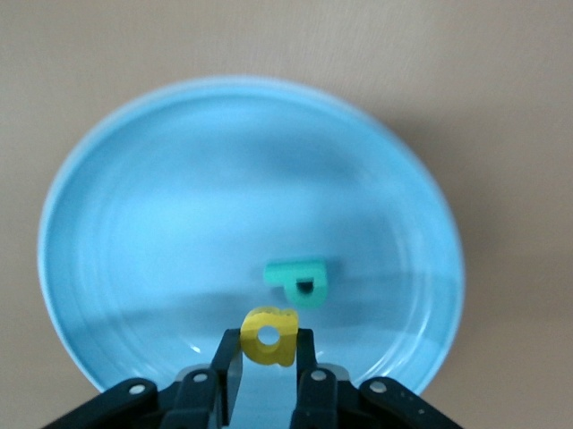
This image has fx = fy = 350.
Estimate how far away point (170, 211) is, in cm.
16.8
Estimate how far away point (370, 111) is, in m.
0.16
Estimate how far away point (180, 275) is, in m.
0.18
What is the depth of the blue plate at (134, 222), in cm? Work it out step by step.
Actual size ≈ 18.4 cm
Edges: (39, 233), (458, 237)
Size in pixels = sqrt((458 - 39)^2 + (237 - 233)^2) = 419 px
Distance from the camera = focal length * actual size / size in pixels = 350 * 18.4 / 419 = 15.4 cm
